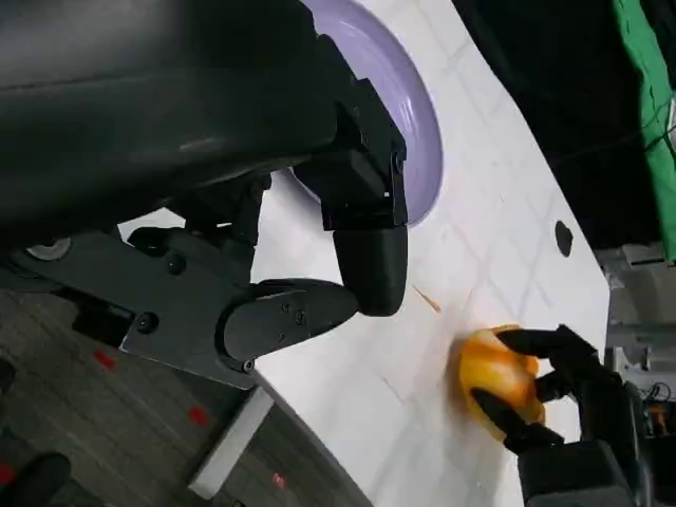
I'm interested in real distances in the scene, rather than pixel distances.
Question: How long would a straight line from the point at (312, 372) to the point at (298, 410) be?
Answer: about 2.6 centimetres

Question: Compute the depth of the point at (512, 350) in camera coordinates.
Answer: about 35.9 centimetres

Question: I'd like to know the distance between the point at (265, 221) and the point at (263, 259).
Answer: about 2.6 centimetres

Question: Tell me the distance from the viewpoint to the point at (265, 221).
Answer: about 27.8 centimetres

Question: At what distance from the camera does the point at (312, 372) appear?
Answer: about 28.6 centimetres

